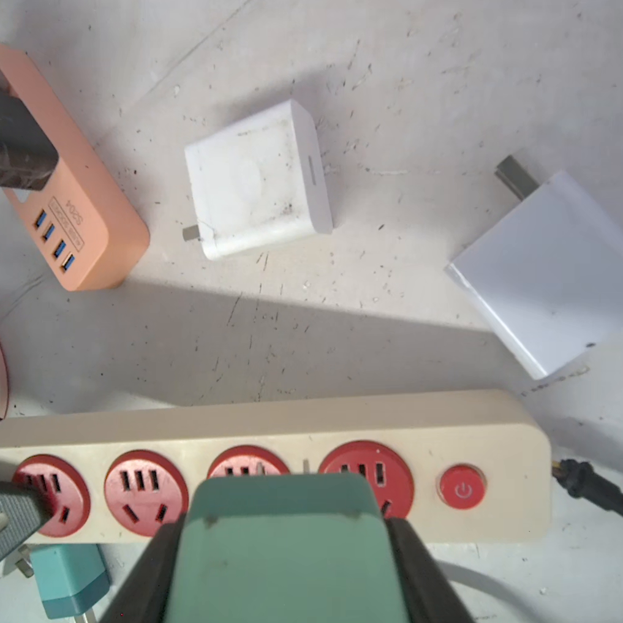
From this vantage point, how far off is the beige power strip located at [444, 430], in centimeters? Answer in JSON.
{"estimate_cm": 13.6}
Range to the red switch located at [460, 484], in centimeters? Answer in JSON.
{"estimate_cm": 13.6}
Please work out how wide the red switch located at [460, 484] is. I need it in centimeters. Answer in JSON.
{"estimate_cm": 1.5}
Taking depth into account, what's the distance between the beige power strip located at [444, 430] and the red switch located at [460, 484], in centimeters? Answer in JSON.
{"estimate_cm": 1.7}
